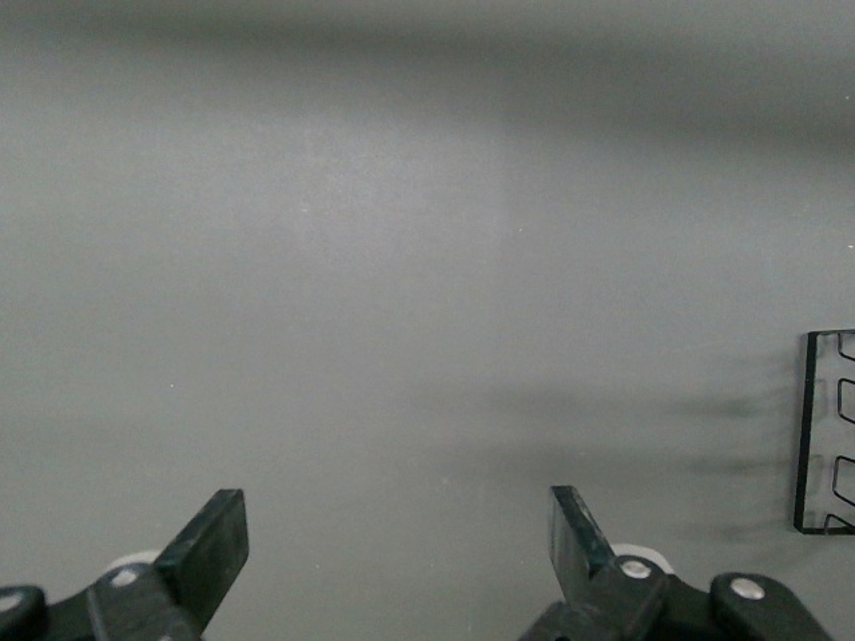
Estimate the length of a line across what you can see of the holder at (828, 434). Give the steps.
Physical size ≈ 22.6 cm
Edges: (823, 331), (823, 534)
Size in pixels = 534 - 331 = 203 px
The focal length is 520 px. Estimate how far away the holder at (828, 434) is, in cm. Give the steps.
Depth = focal length * physical size / size in pixels = 520 * 22.6 / 203 = 57.9 cm
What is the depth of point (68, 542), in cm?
61.0
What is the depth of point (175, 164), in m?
0.56
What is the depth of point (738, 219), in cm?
54.0
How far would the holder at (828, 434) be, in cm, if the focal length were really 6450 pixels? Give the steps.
Depth = focal length * physical size / size in pixels = 6450 * 22.6 / 203 = 718.1 cm
